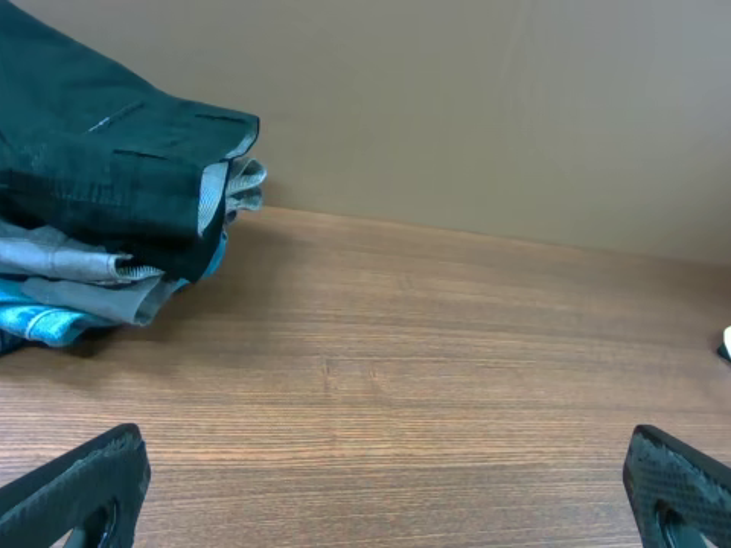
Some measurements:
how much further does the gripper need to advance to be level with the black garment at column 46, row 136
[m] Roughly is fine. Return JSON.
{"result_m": 0.22}
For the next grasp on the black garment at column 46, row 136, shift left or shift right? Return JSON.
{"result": "left"}
